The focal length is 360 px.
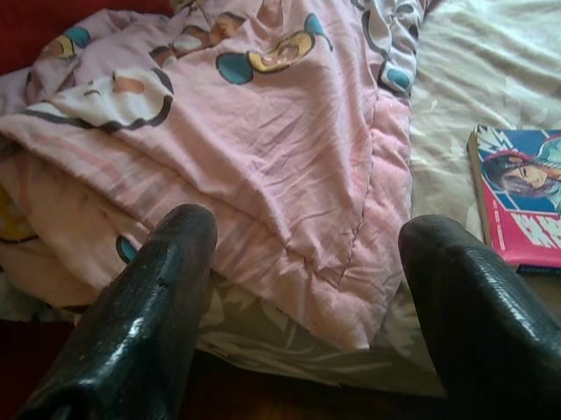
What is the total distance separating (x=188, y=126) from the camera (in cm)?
32.1

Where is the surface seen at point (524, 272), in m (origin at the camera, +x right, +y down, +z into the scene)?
(0.190, 0.049, 0.274)

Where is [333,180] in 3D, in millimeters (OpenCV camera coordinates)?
(46, -27, 317)

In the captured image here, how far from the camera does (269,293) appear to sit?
302 millimetres

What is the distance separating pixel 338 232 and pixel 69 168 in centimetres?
22.3

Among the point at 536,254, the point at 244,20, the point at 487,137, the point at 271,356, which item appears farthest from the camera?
the point at 244,20

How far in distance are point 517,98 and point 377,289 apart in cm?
27.5

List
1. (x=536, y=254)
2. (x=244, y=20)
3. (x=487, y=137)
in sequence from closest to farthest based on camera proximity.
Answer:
(x=536, y=254) → (x=487, y=137) → (x=244, y=20)

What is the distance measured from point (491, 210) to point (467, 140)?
3.54 inches

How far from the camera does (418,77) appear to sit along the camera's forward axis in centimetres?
42.2

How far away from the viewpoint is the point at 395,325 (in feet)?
0.990

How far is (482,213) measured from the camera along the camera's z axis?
30.2 centimetres

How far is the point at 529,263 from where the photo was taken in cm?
27.1

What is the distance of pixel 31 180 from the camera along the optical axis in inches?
11.46

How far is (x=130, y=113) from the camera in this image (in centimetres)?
31.3

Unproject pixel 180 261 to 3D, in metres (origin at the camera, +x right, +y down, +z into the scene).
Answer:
(-0.020, 0.010, 0.070)

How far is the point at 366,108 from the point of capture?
0.370 metres

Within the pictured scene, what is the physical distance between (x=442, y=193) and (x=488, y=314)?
285 mm

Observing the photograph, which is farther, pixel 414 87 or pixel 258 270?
pixel 414 87

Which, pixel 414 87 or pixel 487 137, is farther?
pixel 414 87

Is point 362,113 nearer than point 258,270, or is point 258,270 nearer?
point 258,270

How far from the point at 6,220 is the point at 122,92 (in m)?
0.152

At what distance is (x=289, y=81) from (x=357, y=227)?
17.1cm
